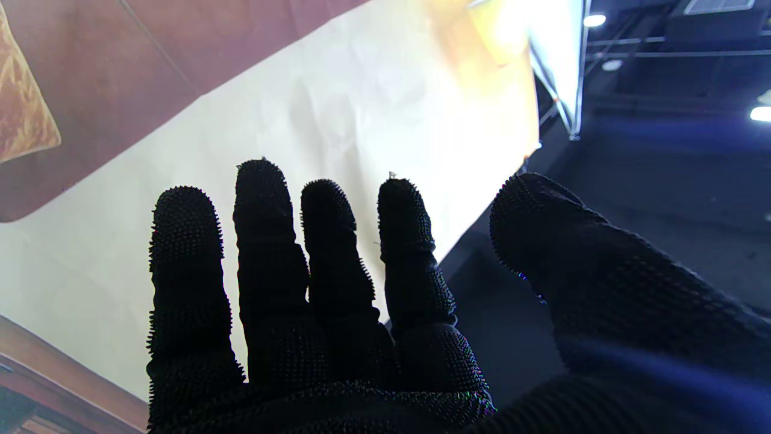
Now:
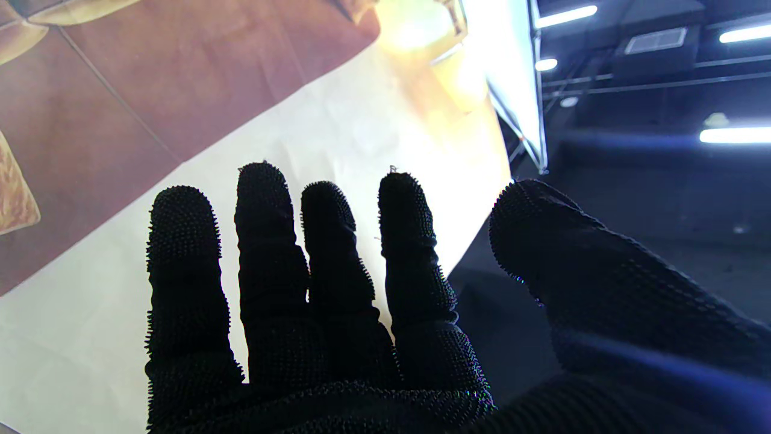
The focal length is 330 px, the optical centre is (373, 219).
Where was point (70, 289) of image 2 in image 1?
[91, 214]
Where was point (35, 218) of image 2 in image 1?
[56, 141]
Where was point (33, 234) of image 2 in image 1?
[54, 157]
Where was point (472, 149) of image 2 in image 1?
[502, 107]
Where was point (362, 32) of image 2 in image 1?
out of view
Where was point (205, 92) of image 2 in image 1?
[226, 19]
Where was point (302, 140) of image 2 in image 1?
[325, 81]
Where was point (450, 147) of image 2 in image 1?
[479, 102]
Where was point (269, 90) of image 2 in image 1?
[294, 22]
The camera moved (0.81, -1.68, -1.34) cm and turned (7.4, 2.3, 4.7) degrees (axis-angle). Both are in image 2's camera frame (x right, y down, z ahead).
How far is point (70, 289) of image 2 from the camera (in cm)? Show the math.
Same point in image 1: (91, 214)
Lens distortion: small
With the camera's turn undone = (91, 214) rotated by (-7.4, -2.3, -4.7) degrees = (66, 282)
Parallax in y = 282 − 289 = -7 px, too small to triangulate
Depth ≈ 62.0 cm
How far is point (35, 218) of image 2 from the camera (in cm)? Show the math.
Same point in image 1: (56, 141)
Lens distortion: small
With the camera's turn undone = (56, 141) rotated by (-7.4, -2.3, -4.7) degrees = (32, 210)
Parallax in y = 210 − 218 = -8 px, too small to triangulate
Depth ≈ 56.8 cm
